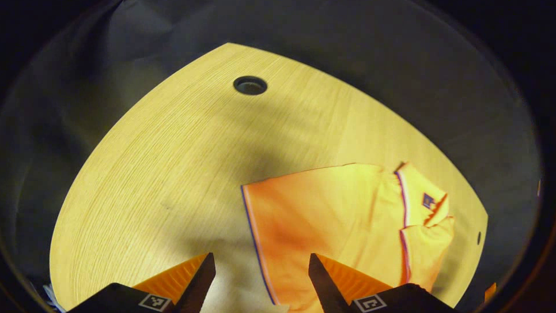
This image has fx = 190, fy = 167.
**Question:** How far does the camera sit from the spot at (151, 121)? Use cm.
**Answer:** about 20.0 centimeters

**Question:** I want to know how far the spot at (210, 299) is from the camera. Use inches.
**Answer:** about 4.6 inches

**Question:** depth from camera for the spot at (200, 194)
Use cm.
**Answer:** about 17.1 centimeters

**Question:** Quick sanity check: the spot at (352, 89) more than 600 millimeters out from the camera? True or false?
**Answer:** false

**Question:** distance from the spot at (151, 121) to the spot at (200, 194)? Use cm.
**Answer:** about 13.6 centimeters

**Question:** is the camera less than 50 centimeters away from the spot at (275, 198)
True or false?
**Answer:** true

